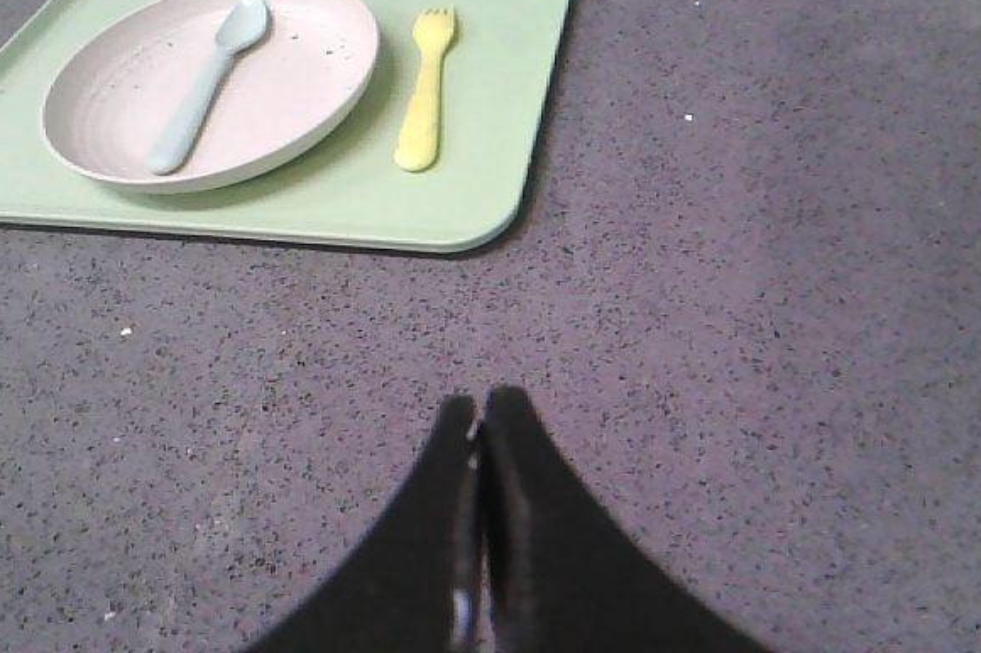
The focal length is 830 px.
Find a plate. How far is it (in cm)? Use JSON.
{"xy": [300, 82], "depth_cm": 50.6}
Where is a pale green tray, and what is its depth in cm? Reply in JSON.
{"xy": [340, 195], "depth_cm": 43.6}
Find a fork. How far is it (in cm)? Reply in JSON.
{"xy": [435, 27], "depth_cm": 52.0}
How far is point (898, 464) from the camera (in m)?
0.302
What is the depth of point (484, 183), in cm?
42.8
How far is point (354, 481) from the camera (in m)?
0.326
